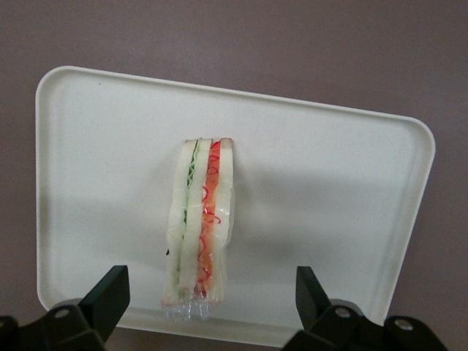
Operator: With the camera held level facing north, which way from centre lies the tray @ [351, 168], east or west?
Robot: East
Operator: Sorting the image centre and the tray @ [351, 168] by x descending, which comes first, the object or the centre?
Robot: The object
